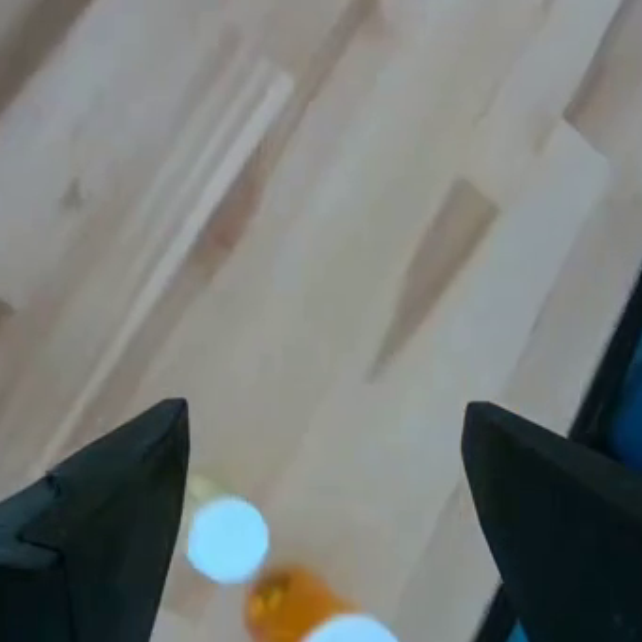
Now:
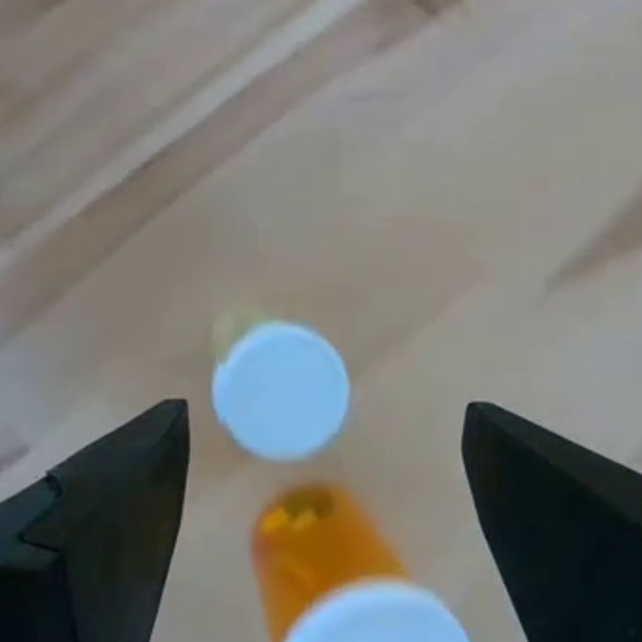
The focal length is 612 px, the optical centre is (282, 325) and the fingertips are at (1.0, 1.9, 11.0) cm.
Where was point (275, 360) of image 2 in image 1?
[218, 525]
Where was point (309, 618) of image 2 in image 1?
out of view
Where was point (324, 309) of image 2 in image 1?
[236, 461]
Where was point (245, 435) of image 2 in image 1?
[217, 574]
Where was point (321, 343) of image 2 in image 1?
[241, 504]
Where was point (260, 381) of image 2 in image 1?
[214, 540]
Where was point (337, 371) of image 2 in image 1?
[256, 516]
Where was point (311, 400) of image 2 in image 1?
[246, 539]
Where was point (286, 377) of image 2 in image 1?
[227, 532]
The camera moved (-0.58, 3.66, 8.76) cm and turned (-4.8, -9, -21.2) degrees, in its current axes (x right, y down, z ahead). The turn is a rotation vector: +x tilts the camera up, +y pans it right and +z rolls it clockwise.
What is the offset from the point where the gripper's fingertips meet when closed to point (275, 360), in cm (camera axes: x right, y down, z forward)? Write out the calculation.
Match in image 1: (218, 525)
Lens distortion: small
Without the rotation = (218, 525) rotated by (4.8, 9, 21.2) degrees = (256, 451)
Shift in y = 451 - 360 = 91 px
Pixels from centre = 451 - 325 = 126 px
Depth = (focal length × move down - pixels from centre × move ahead) / shift = (612 × 3.66 - 126 × 8.76) / 91 = (2239.92 - 1103.76) / 91 = 1136.16 / 91 = 12.5 cm
Right of the camera = (x - centre x) × depth / focal length = (275 - 282) × 12.5 / 612 = -0.1 cm
Down from the camera = (y - centre y) × depth / focal length = (360 - 325) × 12.5 / 612 = 0.7 cm
Offset = (right, down, depth) - fingertips = (-0.1, 0.7, 12.5) - (1.0, 1.9, 11.0) = (-1.1, -1.2, 1.5) cm
If I closed now, would that point be between the fingertips? no
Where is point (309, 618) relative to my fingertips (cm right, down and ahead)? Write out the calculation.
Match in image 1: out of view, so can't triangulate
Estimated depth ≈ 13.4 cm
Right of the camera = (x - centre x) × depth / focal length = (309 - 282) × 13.4 / 612 = 0.6 cm
Down from the camera = (y - centre y) × depth / focal length = (618 - 325) × 13.4 / 612 = 6.4 cm
Offset = (right, down, depth) - fingertips = (0.6, 6.4, 13.4) - (1.0, 1.9, 11.0) = (-0.4, 4.5, 2.4) cm
If I closed now, would that point be between the fingertips? no
